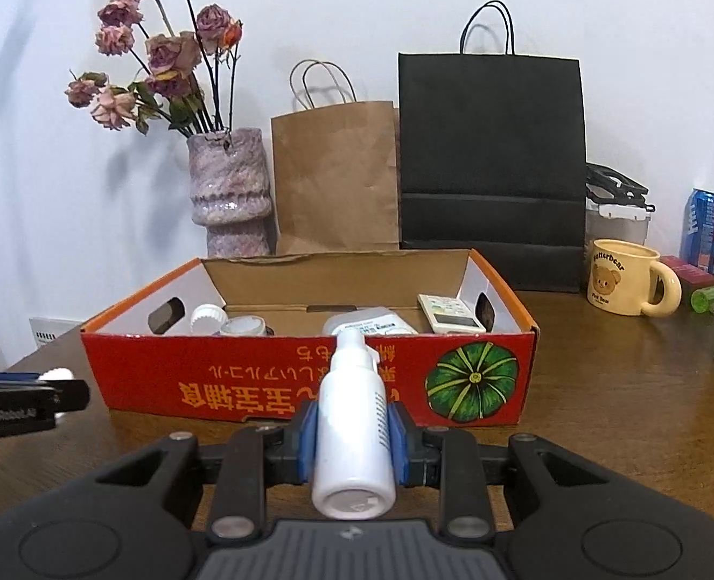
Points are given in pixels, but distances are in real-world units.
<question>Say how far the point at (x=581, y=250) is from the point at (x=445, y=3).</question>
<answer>44.7 cm</answer>
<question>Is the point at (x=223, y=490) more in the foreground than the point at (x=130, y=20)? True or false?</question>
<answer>true</answer>
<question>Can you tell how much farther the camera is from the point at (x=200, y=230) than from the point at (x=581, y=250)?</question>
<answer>26.5 cm</answer>
